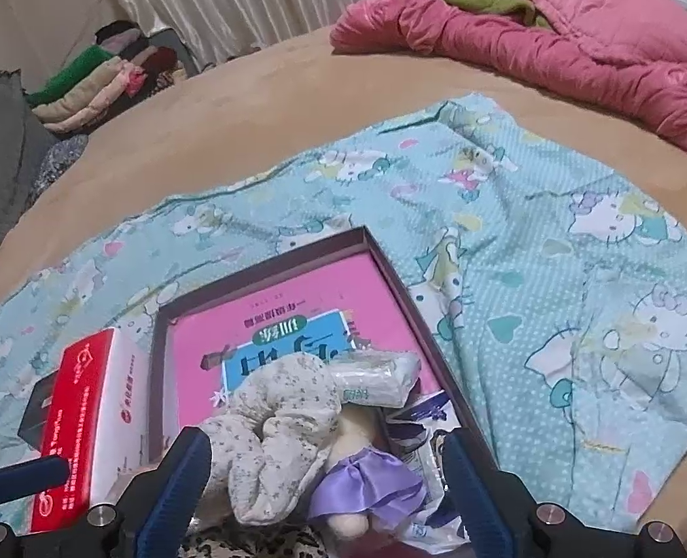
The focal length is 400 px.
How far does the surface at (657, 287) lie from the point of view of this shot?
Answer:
27.1 cm
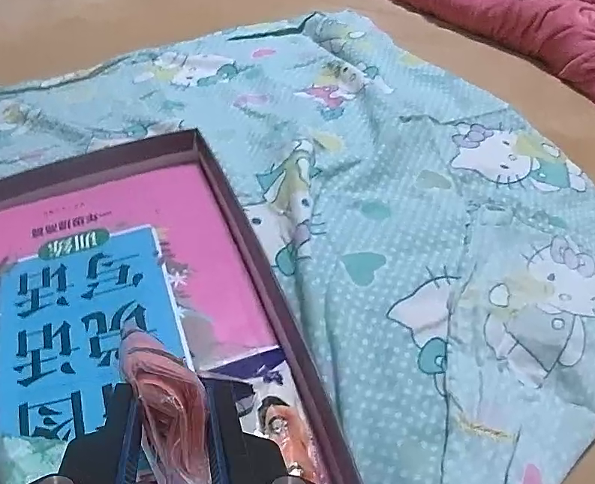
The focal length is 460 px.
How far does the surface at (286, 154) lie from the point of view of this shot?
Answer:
34.1 cm
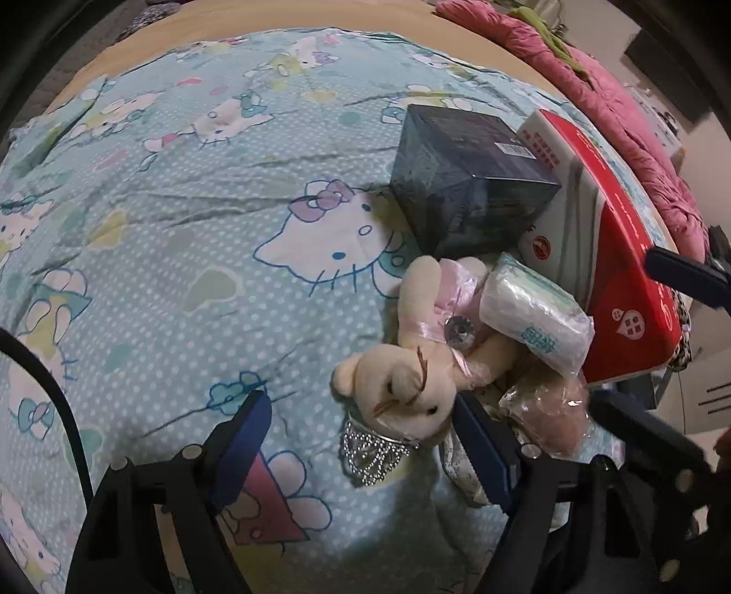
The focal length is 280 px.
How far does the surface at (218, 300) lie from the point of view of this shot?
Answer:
12.4 cm
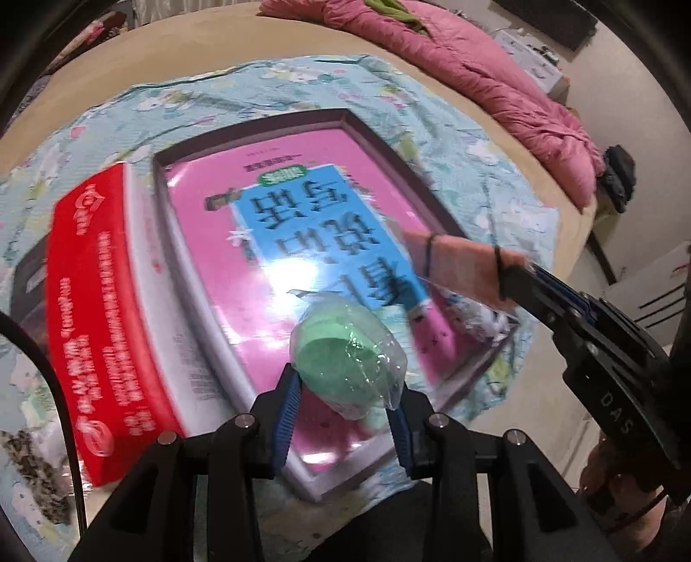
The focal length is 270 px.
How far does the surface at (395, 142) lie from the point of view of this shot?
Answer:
28.5 cm
